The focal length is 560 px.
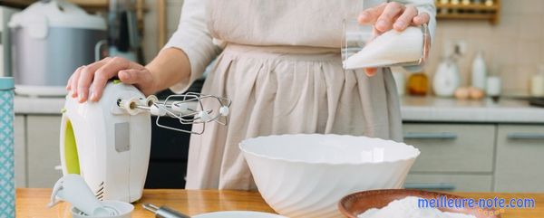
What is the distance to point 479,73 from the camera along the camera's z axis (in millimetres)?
2266

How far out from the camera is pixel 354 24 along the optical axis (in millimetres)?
813

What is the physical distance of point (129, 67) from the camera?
85cm

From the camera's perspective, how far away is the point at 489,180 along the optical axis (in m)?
1.83

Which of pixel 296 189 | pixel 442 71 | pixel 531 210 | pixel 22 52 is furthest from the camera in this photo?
pixel 442 71

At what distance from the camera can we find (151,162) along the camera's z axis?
181cm

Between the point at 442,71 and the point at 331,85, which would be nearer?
the point at 331,85

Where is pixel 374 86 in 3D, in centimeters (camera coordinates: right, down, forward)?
(19, -4, 105)

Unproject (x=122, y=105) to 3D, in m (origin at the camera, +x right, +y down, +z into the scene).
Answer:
(-0.20, 0.00, 0.76)

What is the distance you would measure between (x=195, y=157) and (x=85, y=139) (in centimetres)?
39

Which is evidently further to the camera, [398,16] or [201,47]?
[201,47]

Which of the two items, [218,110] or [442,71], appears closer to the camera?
[218,110]

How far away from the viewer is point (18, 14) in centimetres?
176

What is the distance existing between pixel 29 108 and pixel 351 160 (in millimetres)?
1233

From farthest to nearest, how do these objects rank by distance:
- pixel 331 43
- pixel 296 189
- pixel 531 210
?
1. pixel 331 43
2. pixel 531 210
3. pixel 296 189

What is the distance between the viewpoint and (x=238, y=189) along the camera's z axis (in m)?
0.97

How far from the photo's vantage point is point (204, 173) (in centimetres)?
109

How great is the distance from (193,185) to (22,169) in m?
0.89

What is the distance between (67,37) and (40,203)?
107 centimetres

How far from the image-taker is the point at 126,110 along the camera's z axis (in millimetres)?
764

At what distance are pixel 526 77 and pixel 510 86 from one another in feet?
0.25

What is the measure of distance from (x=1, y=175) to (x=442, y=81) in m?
1.91

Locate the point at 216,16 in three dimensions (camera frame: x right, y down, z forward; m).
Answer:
(-0.10, -0.17, 1.04)
